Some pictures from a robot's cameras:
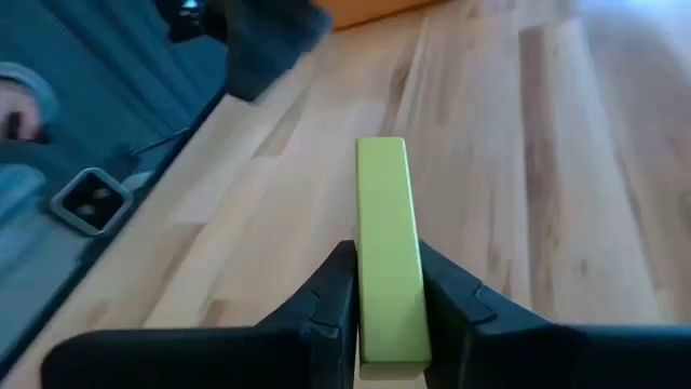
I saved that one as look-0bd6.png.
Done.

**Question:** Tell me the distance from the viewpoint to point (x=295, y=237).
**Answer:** 22.4cm

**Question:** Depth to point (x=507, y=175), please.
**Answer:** 19.8cm

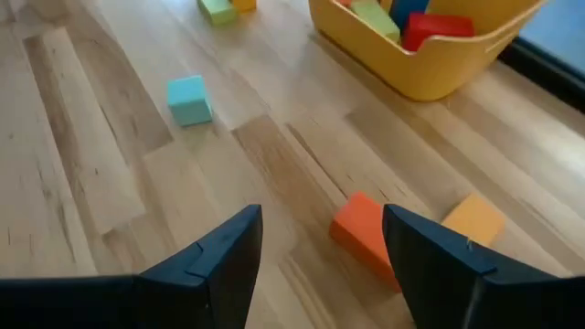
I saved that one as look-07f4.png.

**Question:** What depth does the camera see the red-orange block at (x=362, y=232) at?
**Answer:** 18.4cm

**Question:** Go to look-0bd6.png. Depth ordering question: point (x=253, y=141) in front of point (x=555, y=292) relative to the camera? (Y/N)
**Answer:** N

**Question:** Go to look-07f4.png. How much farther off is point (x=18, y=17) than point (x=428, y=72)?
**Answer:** 10.9cm

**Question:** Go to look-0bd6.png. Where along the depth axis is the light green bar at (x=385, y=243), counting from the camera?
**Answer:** 8.3cm

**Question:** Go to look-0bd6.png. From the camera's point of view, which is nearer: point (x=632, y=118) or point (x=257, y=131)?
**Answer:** Point (x=632, y=118)

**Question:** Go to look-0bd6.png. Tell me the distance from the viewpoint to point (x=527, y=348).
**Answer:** 4.2cm

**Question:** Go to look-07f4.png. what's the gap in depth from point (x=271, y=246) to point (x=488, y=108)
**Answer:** 6.6cm

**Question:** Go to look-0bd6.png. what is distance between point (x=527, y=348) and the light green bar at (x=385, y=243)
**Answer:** 4.3cm

